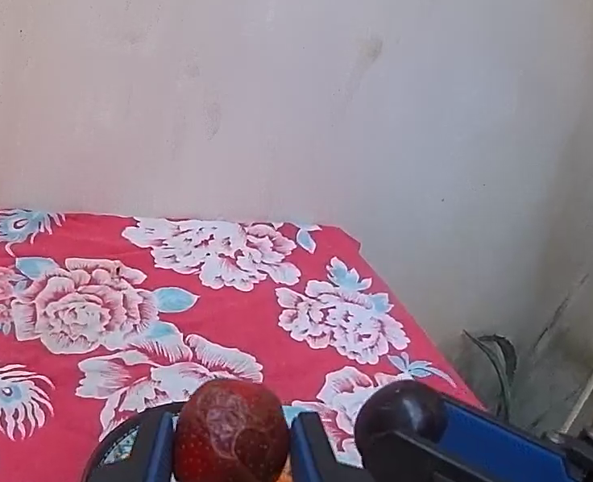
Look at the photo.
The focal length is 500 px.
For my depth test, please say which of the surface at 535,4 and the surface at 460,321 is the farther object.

Between the surface at 535,4 and the surface at 460,321, the one lying at greater depth is the surface at 460,321.

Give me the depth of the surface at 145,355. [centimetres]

The z-distance from the camera to the surface at 145,355 is 33 cm.

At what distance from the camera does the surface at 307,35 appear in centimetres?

The surface at 307,35 sits 45 cm from the camera.

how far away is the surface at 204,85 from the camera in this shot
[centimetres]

Along the camera's viewing axis, the surface at 204,85 is 43 cm out.

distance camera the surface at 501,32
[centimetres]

Relative to the camera, the surface at 501,32 sits at a depth of 54 cm.

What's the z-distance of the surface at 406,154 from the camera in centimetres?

In camera coordinates, the surface at 406,154 has a depth of 59 cm.

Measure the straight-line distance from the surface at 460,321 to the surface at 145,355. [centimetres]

Measured point to point, the surface at 460,321 and the surface at 145,355 are 70 cm apart.

